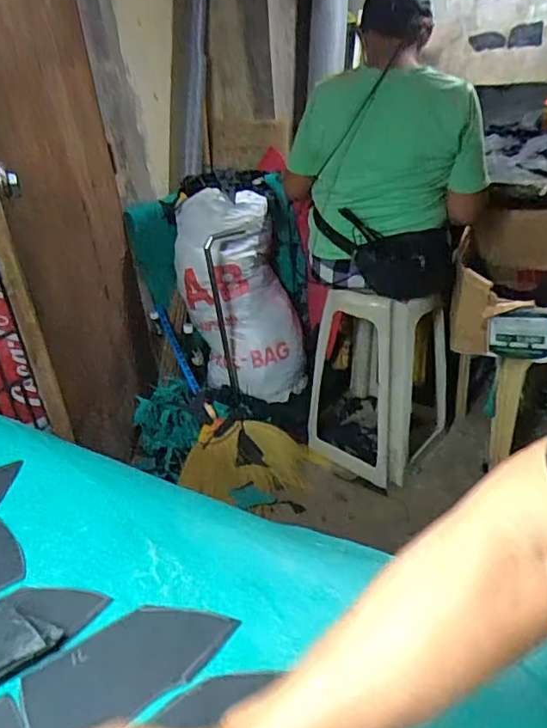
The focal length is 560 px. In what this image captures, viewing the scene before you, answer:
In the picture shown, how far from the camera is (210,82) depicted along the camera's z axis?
2296 mm

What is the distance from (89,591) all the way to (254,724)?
0.26 metres

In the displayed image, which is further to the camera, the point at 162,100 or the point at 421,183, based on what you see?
the point at 162,100

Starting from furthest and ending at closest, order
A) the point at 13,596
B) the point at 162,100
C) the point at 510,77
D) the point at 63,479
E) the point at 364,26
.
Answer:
the point at 162,100 > the point at 510,77 > the point at 364,26 > the point at 63,479 > the point at 13,596

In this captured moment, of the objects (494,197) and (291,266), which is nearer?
(494,197)

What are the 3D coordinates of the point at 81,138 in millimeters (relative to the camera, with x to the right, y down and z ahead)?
(-564, -662, 1627)

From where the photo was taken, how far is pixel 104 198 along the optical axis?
1.71m

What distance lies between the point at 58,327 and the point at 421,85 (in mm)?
1081

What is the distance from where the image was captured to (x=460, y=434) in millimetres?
1653

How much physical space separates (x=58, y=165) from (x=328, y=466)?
109.4 centimetres

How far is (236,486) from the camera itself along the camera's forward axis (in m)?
1.60

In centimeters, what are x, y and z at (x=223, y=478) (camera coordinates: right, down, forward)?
(-14.4, 32.7, 161.1)

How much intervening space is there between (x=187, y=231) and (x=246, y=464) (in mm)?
750

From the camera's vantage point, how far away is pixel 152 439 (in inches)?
68.52

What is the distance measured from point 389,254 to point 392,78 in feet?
1.33

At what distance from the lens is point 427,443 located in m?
1.62

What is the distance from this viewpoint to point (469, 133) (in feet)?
3.85

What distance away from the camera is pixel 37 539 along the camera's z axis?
0.58m

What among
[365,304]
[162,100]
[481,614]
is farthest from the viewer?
[162,100]

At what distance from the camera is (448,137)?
1.16 metres

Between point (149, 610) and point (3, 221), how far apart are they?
924mm

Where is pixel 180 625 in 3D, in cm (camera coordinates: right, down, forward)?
(-8.0, 22.5, 48.7)

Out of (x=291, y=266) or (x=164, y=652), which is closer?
(x=164, y=652)
